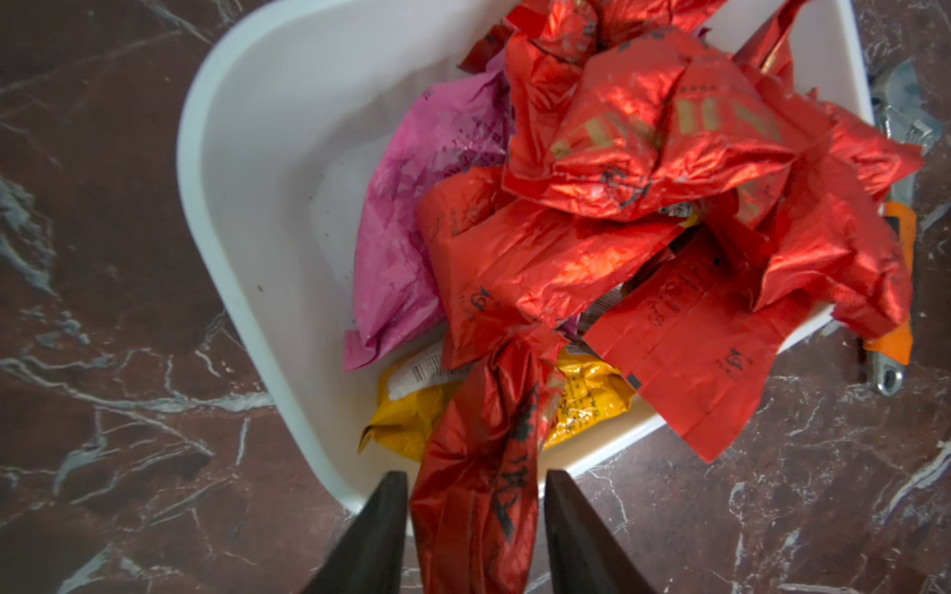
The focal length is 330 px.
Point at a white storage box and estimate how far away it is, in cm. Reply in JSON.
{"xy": [242, 170], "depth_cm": 10.4}
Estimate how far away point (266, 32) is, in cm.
9.0
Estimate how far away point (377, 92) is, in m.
0.125
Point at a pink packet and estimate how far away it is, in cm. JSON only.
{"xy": [407, 216], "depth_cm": 12.1}
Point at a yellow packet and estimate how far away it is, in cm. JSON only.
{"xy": [586, 401], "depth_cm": 12.1}
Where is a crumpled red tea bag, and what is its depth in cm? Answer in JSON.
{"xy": [478, 427], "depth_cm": 8.9}
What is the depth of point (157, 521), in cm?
15.3
